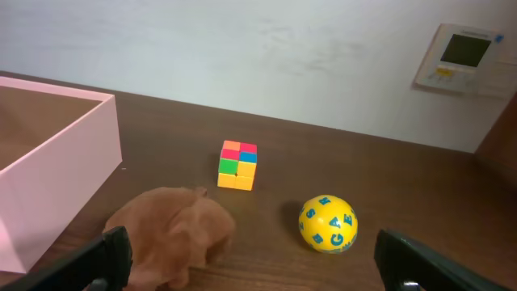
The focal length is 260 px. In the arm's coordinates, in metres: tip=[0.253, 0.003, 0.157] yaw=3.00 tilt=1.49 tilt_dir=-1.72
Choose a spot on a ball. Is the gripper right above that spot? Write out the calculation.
Ball: at (327, 219)
Going straight down, the gripper lands: below the image
Gap right in the image ≈ 0.094 m
Gap up in the image ≈ 0.136 m
Image right, in the arm's axes = (cos(yaw), sin(yaw)) = (cos(3.00), sin(3.00)) = (-0.990, 0.141)
Image up, in the arm's axes = (-sin(yaw), cos(yaw)) = (-0.141, -0.990)
Move = gap right · image right + gap up · image up = 0.094 · (-0.990, 0.141) + 0.136 · (-0.141, -0.990) = (-0.112, -0.121) m
New position = tip + move = (0.253, 0.003) + (-0.112, -0.121) = (0.141, -0.118) m
Distance to move = √((-0.112)² + (-0.121)²) = 0.165 m
Lined up (within 0.02 m)? 0.165 ≥ 0.02, so no
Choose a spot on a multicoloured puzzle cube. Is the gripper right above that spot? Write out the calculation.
Multicoloured puzzle cube: at (237, 162)
Going straight down, the gripper lands: below the image
Gap right in the image ≈ -0.007 m
Gap up in the image ≈ 0.230 m
Image right, in the arm's axes = (cos(yaw), sin(yaw)) = (cos(3.00), sin(3.00)) = (-0.990, 0.141)
Image up, in the arm's axes = (-sin(yaw), cos(yaw)) = (-0.141, -0.990)
Move = gap right · image right + gap up · image up = -0.007 · (-0.990, 0.141) + 0.230 · (-0.141, -0.990) = (-0.026, -0.229) m
New position = tip + move = (0.253, 0.003) + (-0.026, -0.229) = (0.227, -0.226) m
Distance to move = √((-0.026)² + (-0.229)²) = 0.230 m
Lined up (within 0.02 m)? 0.230 ≥ 0.02, so no
